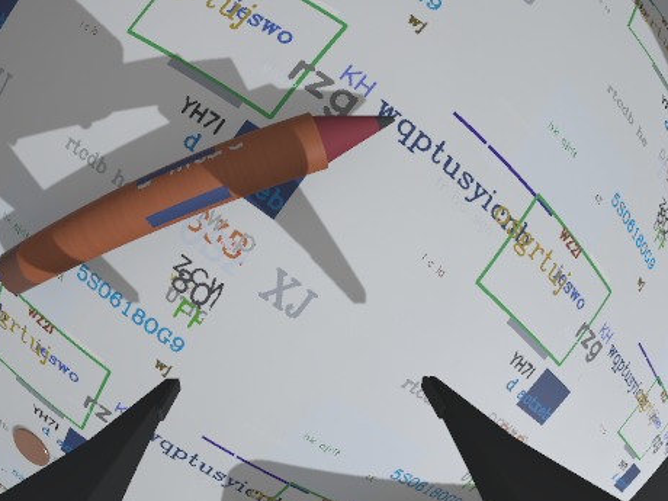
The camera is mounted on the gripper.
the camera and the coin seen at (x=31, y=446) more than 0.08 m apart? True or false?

true

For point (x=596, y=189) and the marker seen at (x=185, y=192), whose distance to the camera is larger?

point (x=596, y=189)

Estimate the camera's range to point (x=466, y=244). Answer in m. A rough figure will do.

0.12

